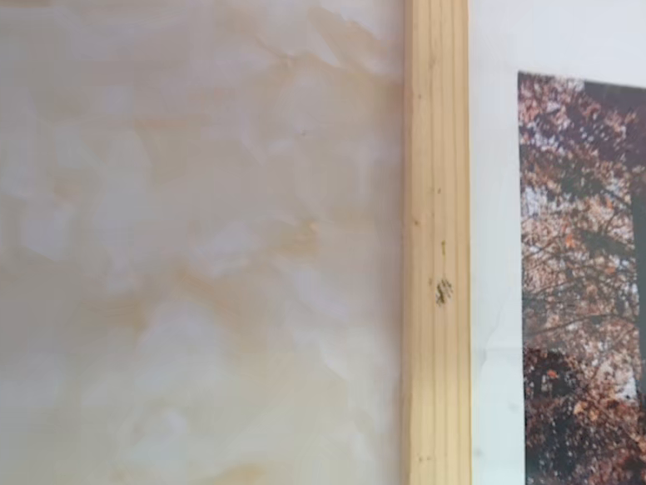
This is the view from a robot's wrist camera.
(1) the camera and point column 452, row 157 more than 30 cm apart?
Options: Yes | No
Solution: No
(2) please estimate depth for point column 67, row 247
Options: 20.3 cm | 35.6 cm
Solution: 20.3 cm
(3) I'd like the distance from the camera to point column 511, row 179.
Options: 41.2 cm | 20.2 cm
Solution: 20.2 cm
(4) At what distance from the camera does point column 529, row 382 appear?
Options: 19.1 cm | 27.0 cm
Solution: 19.1 cm
